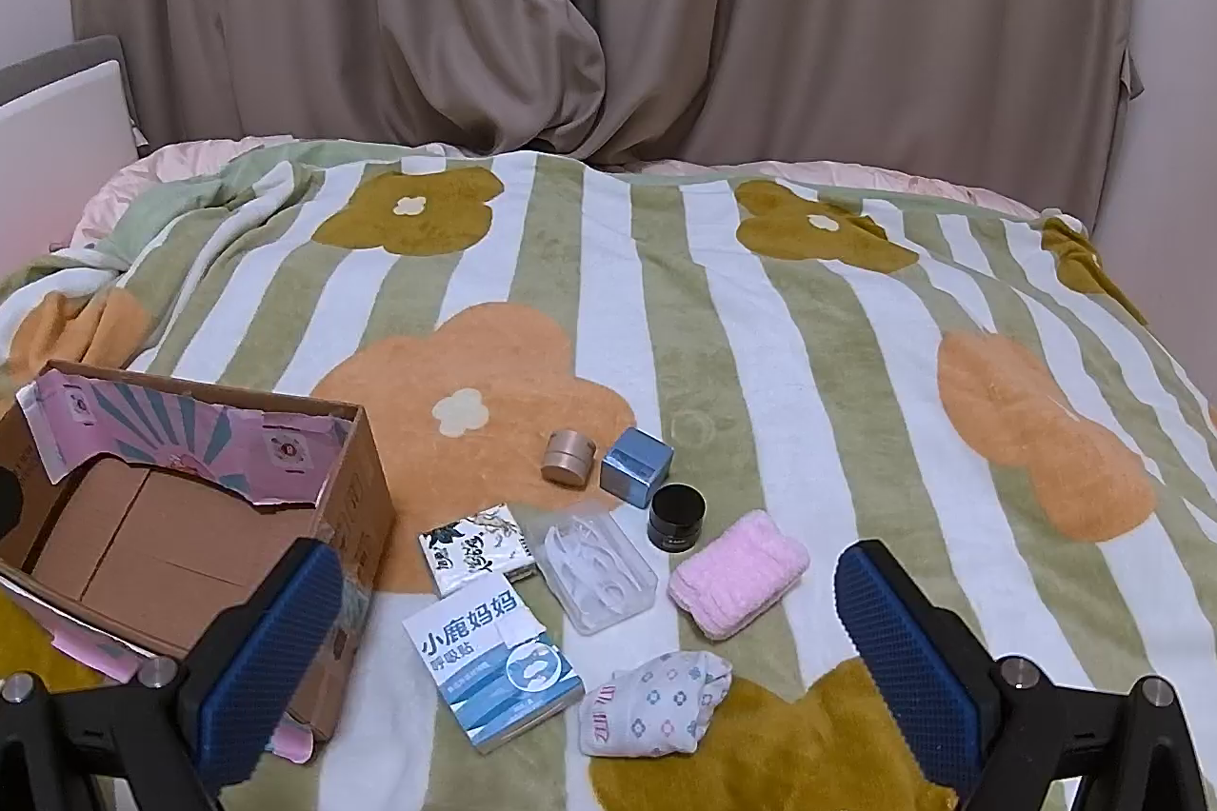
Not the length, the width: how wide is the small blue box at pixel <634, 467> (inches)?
About 1.7 inches
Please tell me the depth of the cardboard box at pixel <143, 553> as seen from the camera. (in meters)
About 0.325 meters
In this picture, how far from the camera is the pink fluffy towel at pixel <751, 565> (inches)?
About 12.7 inches
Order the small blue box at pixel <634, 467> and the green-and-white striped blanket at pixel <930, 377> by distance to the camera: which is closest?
The small blue box
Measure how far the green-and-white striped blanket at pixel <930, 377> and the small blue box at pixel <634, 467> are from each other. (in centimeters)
About 28.5 centimeters
